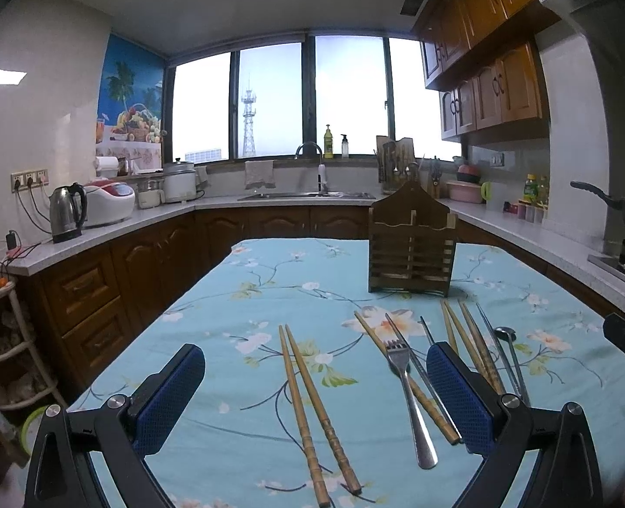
Operator: If you measured from the camera, would the surface at column 378, row 192 or the surface at column 444, row 375 be closer?
Robot: surface at column 444, row 375
Operator: Compute the depth of the surface at column 219, row 369 in camera coordinates. (in cm) Just the number.
Robot: 25
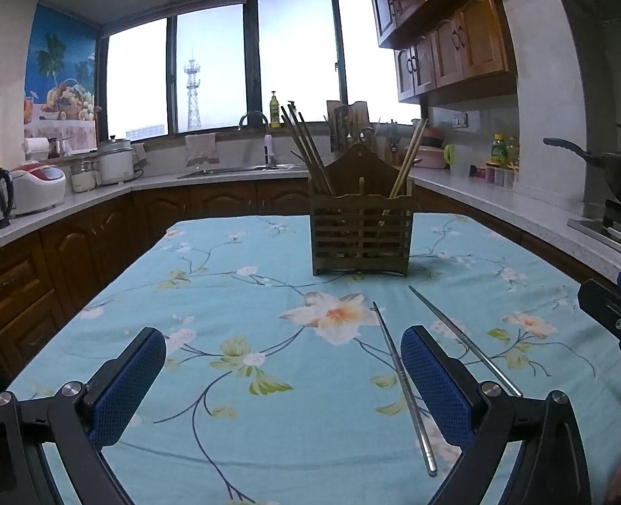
Operator: If you measured from the camera, would the surface at column 395, row 428 or the surface at column 474, row 448 be closer?
Robot: surface at column 474, row 448
Operator: Compute the depth of the surface at column 297, row 329 in camera coordinates. (in cm) Just the number.
Robot: 29
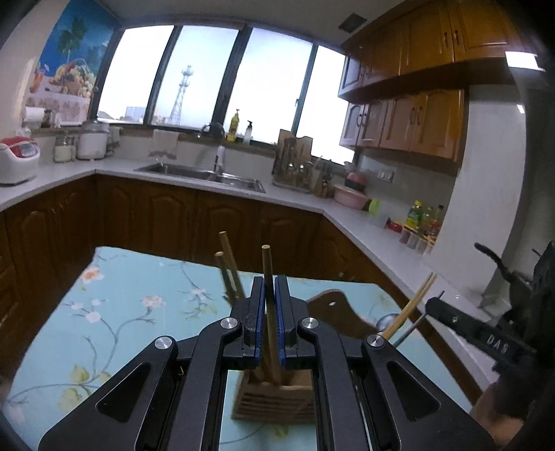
Operator: If you measured from the camera, would the surface at column 385, row 160 or the surface at column 240, row 321 be closer?
Robot: surface at column 240, row 321
Operator: Compute the depth of the surface at column 339, row 191 in camera coordinates. (in cm) Just the number.
Robot: 157
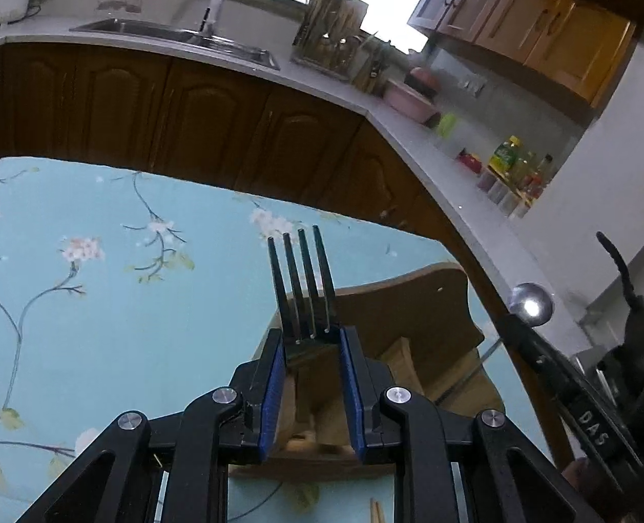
Operator: If you measured from the camera, would the surface at column 309, row 75 or the surface at column 417, row 75 be closer?
Robot: surface at column 309, row 75
Operator: Compute the depth of the surface at column 382, row 106 in camera coordinates. (in cm) Just the number.
Robot: 128
